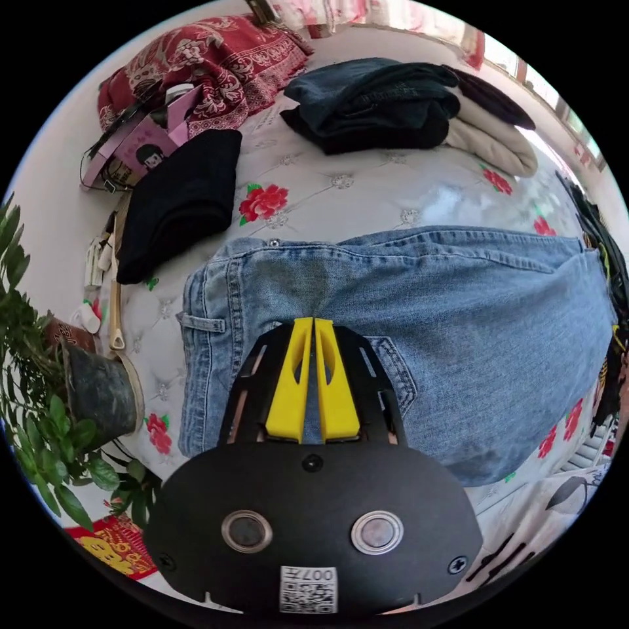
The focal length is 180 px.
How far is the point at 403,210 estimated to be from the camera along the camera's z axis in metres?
0.201

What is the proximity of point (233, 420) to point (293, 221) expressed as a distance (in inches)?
9.10

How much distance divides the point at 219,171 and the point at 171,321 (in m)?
0.233

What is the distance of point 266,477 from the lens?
0.136 ft

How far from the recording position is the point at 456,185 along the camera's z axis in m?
0.195

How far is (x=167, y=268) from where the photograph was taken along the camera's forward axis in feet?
0.805

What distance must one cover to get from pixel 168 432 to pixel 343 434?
0.324m

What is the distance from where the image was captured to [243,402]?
0.069m

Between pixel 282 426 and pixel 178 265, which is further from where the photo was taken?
pixel 178 265

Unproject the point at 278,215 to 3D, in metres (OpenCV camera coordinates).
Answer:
(-0.051, -0.141, 0.225)

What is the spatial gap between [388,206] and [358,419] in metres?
0.247

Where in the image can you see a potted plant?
(46, 393)

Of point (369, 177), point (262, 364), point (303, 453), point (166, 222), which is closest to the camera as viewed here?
point (303, 453)

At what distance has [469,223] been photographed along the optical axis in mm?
183

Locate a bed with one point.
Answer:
(367, 190)

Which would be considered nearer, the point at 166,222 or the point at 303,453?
the point at 303,453

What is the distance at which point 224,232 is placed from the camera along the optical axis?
0.768 feet

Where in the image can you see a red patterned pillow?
(209, 56)

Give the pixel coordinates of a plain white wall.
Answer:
(56, 164)

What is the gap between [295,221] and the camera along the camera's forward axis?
0.220 metres

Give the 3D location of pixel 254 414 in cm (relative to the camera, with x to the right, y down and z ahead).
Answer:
(-2.4, 3.7, 6.5)
